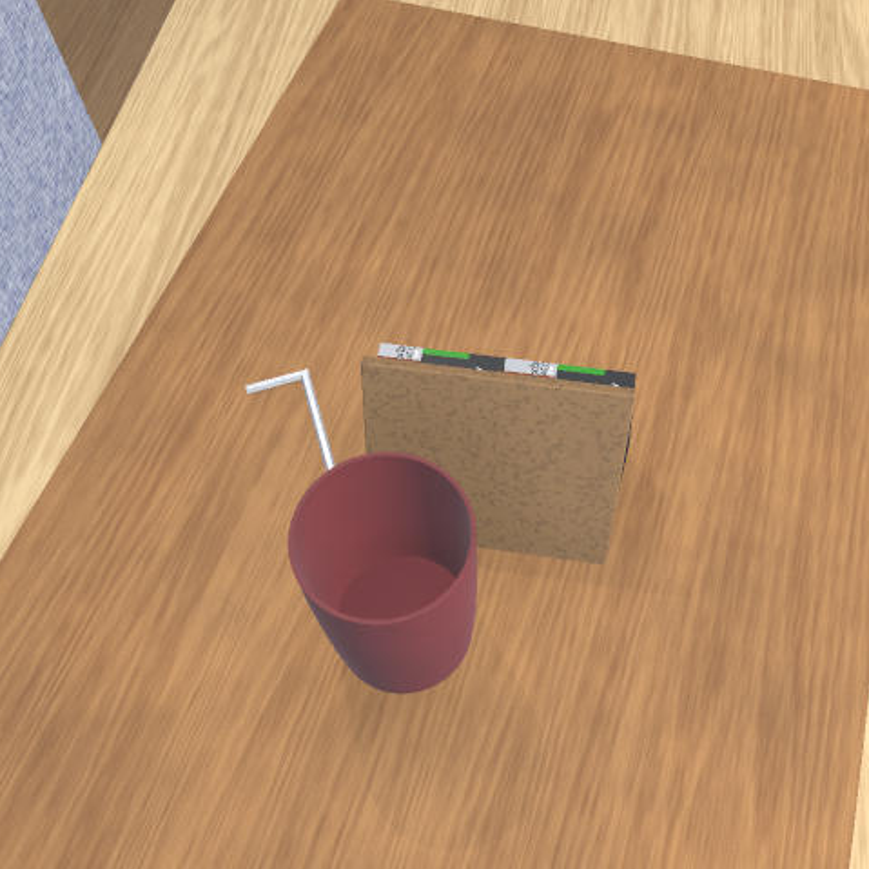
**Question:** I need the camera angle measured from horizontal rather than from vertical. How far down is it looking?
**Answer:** 60°

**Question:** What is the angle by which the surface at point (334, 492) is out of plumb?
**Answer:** 0°

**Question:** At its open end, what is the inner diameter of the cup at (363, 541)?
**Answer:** 0.054 m

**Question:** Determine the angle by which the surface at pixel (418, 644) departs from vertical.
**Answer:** 1°

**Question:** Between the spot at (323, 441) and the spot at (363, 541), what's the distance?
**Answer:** 0.065 m

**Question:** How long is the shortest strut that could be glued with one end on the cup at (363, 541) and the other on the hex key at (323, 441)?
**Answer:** 0.024 m

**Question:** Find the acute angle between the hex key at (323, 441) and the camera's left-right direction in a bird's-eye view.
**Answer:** 73°

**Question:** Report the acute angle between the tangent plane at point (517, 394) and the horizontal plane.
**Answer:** 71°

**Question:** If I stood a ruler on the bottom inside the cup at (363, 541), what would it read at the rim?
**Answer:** 0.074 m

